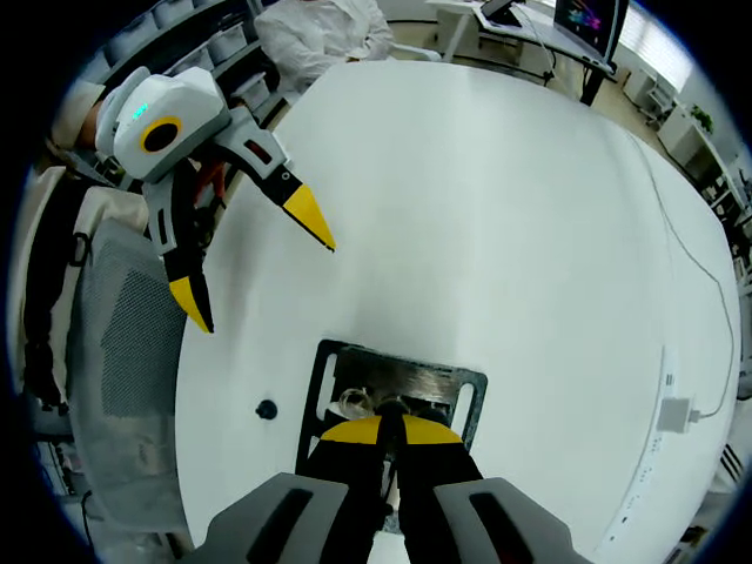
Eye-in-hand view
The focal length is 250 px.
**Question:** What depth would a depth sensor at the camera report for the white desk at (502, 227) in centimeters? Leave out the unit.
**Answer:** 20.6

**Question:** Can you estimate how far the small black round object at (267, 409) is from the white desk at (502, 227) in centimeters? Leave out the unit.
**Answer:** 26.5

